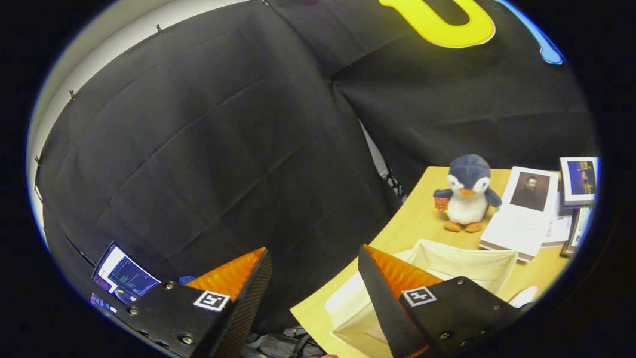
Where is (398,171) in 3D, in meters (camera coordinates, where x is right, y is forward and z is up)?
(0.462, 1.067, 0.045)

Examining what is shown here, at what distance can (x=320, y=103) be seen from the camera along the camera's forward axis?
897 millimetres

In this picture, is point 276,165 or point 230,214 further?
point 276,165

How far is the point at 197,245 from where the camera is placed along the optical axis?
0.696 metres

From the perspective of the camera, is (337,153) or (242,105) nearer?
(242,105)

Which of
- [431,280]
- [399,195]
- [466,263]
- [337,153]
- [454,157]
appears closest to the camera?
[431,280]

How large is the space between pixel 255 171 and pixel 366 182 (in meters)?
0.592

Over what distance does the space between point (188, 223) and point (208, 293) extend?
800mm

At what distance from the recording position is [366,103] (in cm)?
88.1

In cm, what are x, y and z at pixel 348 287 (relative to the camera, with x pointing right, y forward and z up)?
(8.9, 48.1, -35.8)

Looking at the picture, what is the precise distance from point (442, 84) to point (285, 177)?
786mm

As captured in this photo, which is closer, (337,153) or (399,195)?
(337,153)

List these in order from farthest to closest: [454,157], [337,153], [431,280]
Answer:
[337,153]
[454,157]
[431,280]

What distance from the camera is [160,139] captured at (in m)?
0.586

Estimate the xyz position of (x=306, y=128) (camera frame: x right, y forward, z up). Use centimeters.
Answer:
(-5.3, 90.0, 27.2)

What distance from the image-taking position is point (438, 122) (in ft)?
2.107

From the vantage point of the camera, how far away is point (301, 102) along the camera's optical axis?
865 millimetres

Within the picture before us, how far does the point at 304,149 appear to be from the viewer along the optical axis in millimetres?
911

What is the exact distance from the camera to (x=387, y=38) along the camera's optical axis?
1.677 feet

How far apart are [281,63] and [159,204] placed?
922mm

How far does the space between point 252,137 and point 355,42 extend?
66.0cm

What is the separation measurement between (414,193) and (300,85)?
0.755 meters

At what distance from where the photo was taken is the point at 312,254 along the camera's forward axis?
95.9 cm
